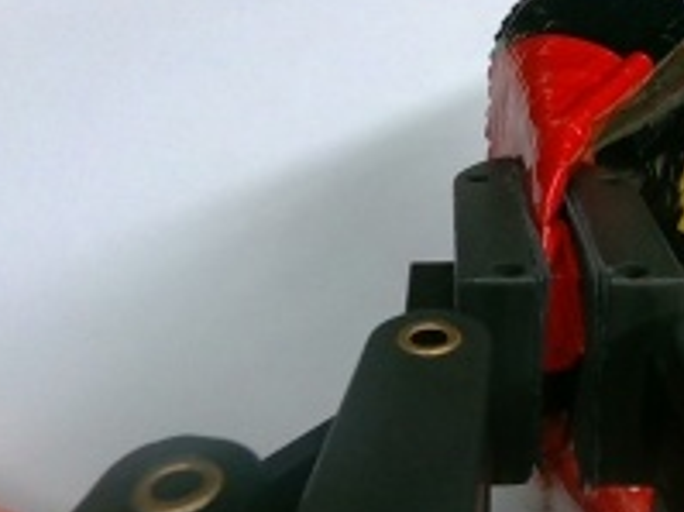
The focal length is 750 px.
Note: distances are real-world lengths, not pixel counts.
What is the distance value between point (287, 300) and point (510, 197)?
4.94 inches

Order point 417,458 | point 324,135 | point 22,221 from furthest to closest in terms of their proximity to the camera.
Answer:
point 324,135 > point 22,221 > point 417,458

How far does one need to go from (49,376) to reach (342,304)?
0.248 ft

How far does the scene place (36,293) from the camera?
0.697 ft

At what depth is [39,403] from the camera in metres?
0.20

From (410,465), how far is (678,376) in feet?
0.10

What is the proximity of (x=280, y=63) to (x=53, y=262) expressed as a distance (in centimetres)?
10.0

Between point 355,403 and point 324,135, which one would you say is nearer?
point 355,403

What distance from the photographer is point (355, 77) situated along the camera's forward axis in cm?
26.7

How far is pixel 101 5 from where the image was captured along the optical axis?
0.27 m

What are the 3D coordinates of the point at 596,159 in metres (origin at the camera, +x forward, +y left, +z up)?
(0.105, -0.037, 0.014)

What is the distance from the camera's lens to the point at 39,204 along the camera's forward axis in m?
0.23

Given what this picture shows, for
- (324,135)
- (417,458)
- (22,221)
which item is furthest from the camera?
(324,135)

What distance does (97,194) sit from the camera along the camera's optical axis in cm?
23.0

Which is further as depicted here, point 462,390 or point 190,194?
point 190,194

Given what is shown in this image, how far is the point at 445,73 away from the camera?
274mm

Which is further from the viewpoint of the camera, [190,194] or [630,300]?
[190,194]

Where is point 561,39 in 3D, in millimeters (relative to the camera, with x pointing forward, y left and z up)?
(110, -34, 33)

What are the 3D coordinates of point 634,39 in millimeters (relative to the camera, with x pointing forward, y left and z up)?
(105, -43, 33)

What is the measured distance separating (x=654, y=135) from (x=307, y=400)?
0.409 ft

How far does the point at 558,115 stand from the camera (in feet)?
0.34

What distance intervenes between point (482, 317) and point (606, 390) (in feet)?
0.05

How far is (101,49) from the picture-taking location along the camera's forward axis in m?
0.26
